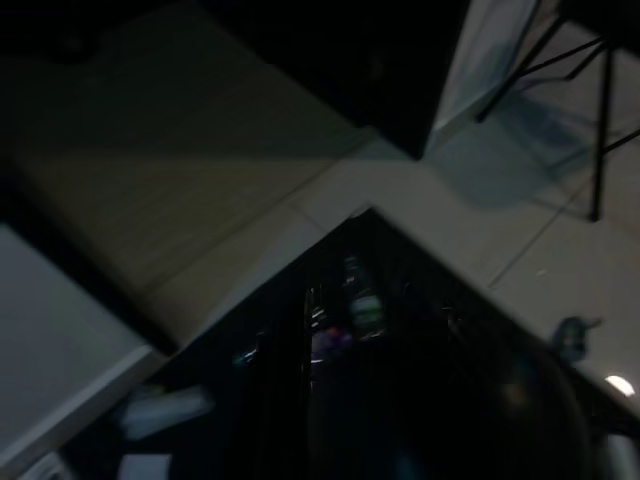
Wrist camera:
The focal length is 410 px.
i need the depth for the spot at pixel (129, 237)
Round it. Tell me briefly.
The camera sees the spot at pixel (129, 237) at a depth of 99 centimetres.
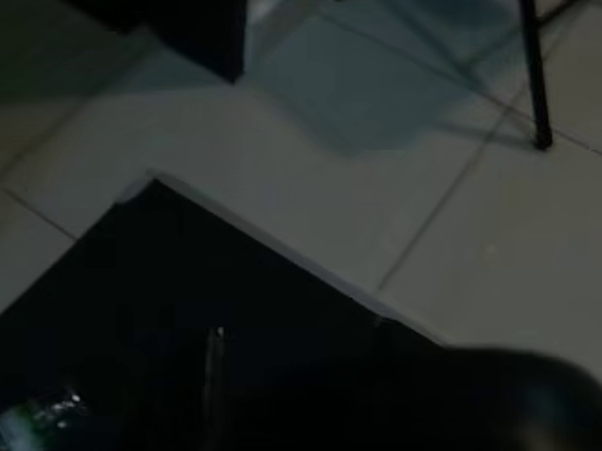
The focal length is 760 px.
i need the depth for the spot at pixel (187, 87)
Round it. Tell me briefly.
The camera sees the spot at pixel (187, 87) at a depth of 111 centimetres.
